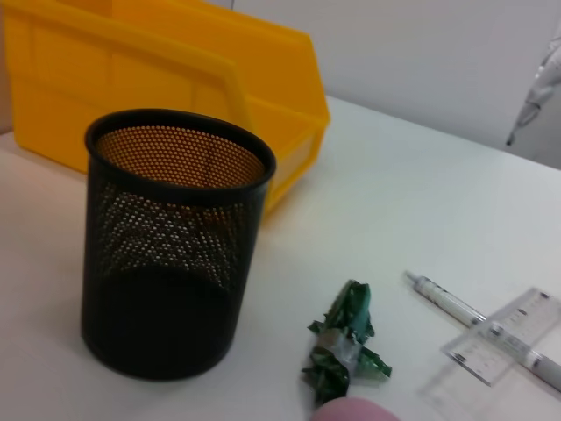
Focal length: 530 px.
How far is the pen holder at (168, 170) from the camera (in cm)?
25.5
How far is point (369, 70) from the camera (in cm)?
71.0
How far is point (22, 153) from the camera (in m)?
0.41
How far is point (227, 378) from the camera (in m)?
0.26
